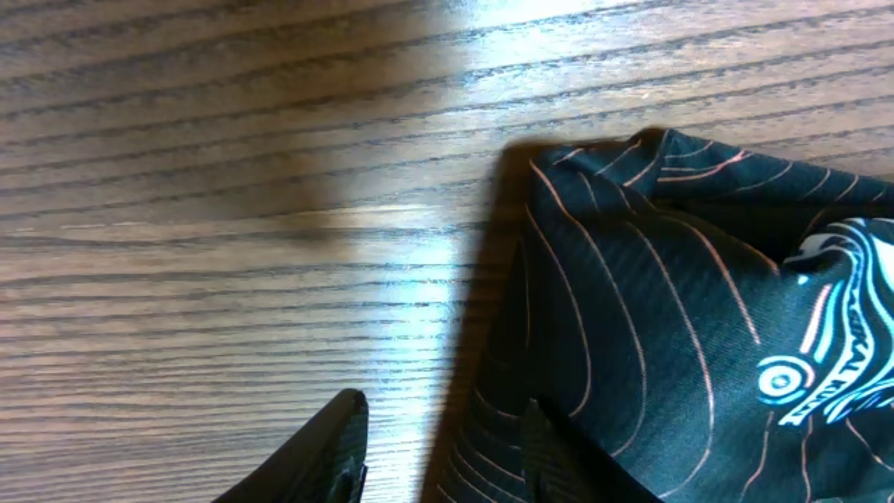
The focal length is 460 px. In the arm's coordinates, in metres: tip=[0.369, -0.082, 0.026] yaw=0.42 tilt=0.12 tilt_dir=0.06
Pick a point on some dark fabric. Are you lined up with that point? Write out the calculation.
Dark fabric: pixel (693, 327)
Where the gripper would land: (432, 314)
Gap right in the picture ≈ 0.046 m
Gap up in the picture ≈ 0.023 m (as if seen from straight overhead; perspective puts the point's pixel below the landing spot)
Picture right, in the arm's axes = (cos(yaw), sin(yaw)) = (cos(0.42), sin(0.42)) = (0.913, 0.408)
Picture up, in the arm's axes = (-sin(yaw), cos(yaw)) = (-0.408, 0.913)
Move = gap right · picture right + gap up · picture up = 0.046 · (0.913, 0.408) + 0.023 · (-0.408, 0.913) = (0.033, 0.040) m
Goal = tip + move = (0.369, -0.082) + (0.033, 0.040) = (0.402, -0.042) m
Distance to move = √(0.033² + 0.040²) = 0.052 m
Lined up (within 0.02 m)? 0.052 ≥ 0.02, so no
